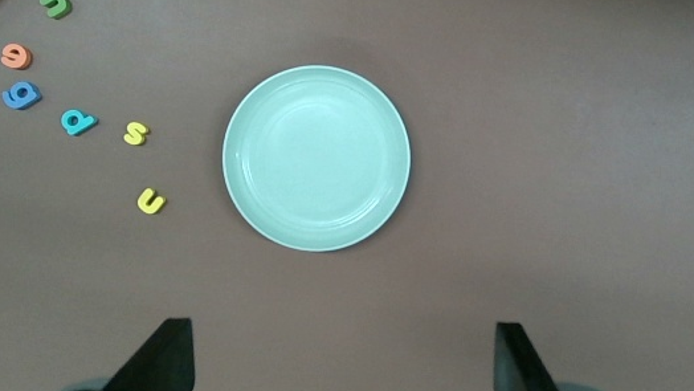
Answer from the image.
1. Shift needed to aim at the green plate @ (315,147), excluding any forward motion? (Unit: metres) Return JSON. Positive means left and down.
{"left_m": 0.058, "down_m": -0.012}
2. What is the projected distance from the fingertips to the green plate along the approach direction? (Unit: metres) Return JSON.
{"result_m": 0.405}
